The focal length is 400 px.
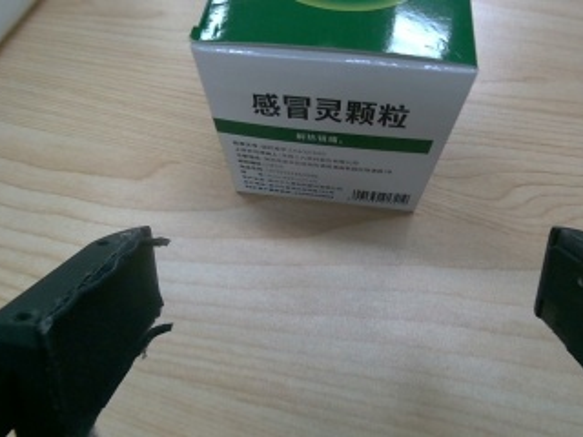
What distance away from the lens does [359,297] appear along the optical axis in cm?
14.6

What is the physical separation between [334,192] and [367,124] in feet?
0.138

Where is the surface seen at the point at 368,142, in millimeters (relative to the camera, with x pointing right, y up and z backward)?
(25, 25, -127)

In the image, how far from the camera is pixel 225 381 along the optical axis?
0.136 m

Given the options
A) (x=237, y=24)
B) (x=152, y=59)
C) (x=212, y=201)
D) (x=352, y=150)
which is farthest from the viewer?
(x=152, y=59)

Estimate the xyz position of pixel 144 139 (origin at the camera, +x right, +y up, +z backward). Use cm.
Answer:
(-6.8, 3.7, -18.8)

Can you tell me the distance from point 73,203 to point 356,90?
0.430ft

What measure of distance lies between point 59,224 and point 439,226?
0.514 ft

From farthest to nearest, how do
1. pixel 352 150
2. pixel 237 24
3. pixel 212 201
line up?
pixel 212 201
pixel 352 150
pixel 237 24

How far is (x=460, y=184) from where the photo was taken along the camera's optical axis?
0.547 ft

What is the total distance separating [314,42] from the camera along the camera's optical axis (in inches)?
4.01

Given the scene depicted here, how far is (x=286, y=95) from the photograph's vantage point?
0.378ft

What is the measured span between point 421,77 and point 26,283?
0.159 m

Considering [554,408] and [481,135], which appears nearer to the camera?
[554,408]

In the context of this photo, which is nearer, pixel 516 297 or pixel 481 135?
pixel 516 297

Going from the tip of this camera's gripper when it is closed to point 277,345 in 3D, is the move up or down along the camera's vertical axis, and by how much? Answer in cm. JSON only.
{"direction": "down", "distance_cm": 3.8}

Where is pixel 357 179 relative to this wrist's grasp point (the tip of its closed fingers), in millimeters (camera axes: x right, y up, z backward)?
(10, 21, -35)

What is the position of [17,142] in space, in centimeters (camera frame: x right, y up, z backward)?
(-12.7, 3.5, -19.1)

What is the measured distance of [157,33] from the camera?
22.3 cm

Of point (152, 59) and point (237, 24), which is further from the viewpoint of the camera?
point (152, 59)

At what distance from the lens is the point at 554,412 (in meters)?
0.124

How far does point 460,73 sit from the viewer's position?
0.098 metres

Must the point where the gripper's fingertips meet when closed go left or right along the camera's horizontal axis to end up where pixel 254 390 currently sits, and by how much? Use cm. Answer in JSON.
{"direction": "left", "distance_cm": 2.8}

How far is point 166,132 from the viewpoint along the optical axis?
0.189m

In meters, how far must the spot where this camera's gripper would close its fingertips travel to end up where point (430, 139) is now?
0.043

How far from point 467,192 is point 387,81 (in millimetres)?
82

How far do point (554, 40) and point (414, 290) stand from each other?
169 millimetres
